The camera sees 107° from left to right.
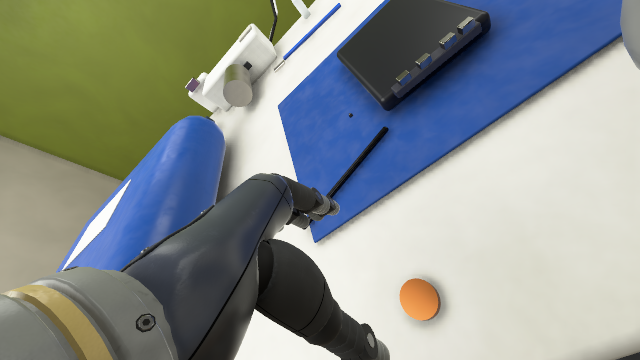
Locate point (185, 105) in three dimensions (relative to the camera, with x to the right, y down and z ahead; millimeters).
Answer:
(-1092, -605, 1928)

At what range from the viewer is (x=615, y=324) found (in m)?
0.208

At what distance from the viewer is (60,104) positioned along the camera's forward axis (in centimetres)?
170.9

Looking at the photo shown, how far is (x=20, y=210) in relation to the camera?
158.7cm

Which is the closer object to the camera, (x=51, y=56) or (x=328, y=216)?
(x=328, y=216)

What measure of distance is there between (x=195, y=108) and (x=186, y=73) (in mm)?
281

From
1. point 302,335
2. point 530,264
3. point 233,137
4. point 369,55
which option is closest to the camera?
point 302,335

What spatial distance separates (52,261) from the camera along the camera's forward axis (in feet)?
5.109

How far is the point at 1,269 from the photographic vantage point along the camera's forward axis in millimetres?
1374

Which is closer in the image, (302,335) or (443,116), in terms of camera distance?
(302,335)

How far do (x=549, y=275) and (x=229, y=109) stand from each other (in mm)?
1260

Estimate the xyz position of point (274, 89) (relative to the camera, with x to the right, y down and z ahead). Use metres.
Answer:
(-0.181, -0.361, 0.947)

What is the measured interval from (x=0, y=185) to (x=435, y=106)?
2617 mm

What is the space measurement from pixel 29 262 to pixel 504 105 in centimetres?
244.1

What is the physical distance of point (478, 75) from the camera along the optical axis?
0.390 meters

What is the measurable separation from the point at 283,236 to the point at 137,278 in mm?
471

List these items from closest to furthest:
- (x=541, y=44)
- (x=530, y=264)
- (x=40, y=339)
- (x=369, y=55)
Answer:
(x=40, y=339), (x=530, y=264), (x=541, y=44), (x=369, y=55)

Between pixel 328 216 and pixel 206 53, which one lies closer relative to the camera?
pixel 328 216

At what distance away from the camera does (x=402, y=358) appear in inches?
11.54

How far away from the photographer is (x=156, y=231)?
1.754 feet

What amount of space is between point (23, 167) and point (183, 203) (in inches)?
84.34

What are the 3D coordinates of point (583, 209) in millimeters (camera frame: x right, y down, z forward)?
(280, 31, 252)

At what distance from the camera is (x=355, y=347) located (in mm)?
119
